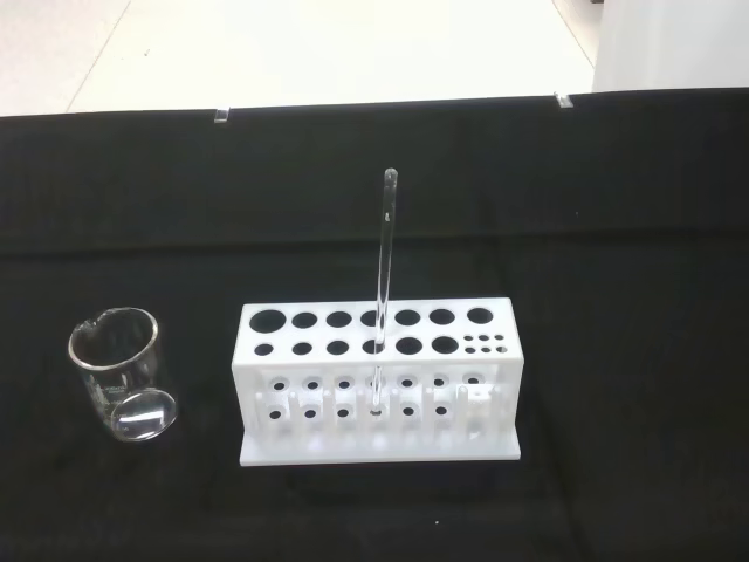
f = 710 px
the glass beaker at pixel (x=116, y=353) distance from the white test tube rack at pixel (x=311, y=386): 171 mm
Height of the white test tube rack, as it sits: 90 mm
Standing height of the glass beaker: 96 mm
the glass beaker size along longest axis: 111 mm
